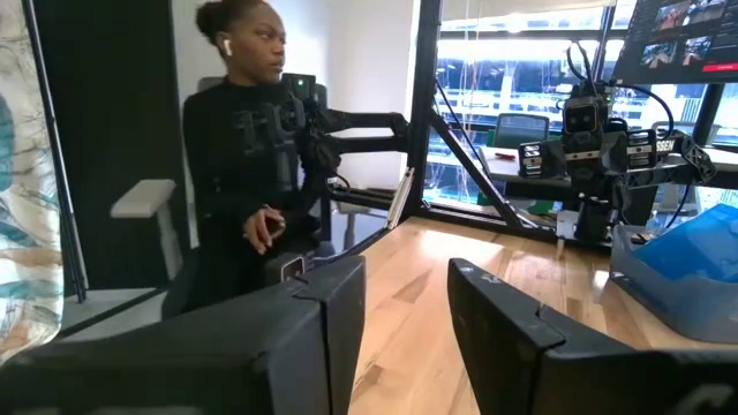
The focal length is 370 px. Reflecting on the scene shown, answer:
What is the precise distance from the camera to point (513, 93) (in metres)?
3.47

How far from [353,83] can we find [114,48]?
76.18 inches

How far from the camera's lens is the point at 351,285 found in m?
0.09

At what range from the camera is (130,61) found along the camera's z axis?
165.4 cm

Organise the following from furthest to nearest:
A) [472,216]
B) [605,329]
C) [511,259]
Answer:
[472,216]
[511,259]
[605,329]

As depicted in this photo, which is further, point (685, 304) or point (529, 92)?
point (529, 92)

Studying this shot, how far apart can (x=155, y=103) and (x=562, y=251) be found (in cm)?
181.5

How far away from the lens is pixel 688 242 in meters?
0.49

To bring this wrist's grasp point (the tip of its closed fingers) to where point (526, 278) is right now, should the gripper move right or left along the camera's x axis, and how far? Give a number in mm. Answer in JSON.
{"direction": "right", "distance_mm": 216}

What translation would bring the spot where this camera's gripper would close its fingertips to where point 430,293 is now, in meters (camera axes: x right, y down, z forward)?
(0.064, 0.093, 0.379)

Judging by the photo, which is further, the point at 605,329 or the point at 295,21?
the point at 295,21

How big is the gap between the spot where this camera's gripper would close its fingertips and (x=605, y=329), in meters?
0.43

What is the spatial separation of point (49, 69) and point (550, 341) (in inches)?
85.74

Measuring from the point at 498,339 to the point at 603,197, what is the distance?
72.3 cm

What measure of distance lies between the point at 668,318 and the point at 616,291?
7.6 centimetres

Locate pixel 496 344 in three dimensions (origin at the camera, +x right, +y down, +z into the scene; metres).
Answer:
(0.024, 0.026, 0.072)

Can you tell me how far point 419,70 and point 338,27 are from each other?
2667 millimetres

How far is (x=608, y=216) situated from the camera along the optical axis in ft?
2.22

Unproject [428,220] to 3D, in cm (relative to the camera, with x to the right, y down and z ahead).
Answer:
(11.5, 2.5, 78.2)

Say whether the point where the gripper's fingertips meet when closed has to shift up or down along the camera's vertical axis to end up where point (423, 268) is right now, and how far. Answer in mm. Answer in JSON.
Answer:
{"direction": "down", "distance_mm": 72}

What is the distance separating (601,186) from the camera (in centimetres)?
66.5

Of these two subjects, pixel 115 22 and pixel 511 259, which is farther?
pixel 115 22

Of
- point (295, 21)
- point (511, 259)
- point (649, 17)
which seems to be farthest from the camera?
point (295, 21)

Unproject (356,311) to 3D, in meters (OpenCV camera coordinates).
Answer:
(-0.004, 0.024, 0.087)

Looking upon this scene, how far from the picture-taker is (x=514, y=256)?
2.046ft

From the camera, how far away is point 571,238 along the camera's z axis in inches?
26.96

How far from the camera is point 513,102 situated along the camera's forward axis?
3480mm
